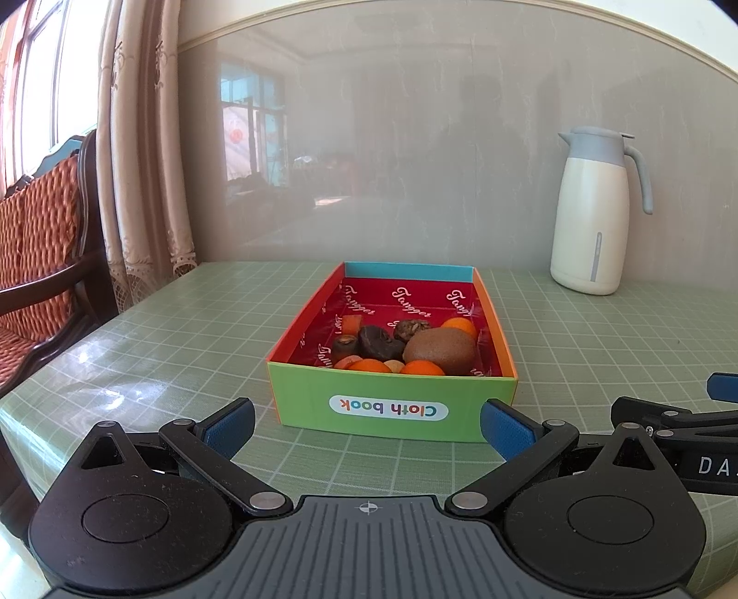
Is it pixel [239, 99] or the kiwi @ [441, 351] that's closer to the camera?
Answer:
kiwi @ [441, 351]
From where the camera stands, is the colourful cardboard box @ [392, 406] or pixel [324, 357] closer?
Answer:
colourful cardboard box @ [392, 406]
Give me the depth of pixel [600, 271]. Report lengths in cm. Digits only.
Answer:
43.9
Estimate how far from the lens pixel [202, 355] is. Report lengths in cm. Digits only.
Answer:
33.8
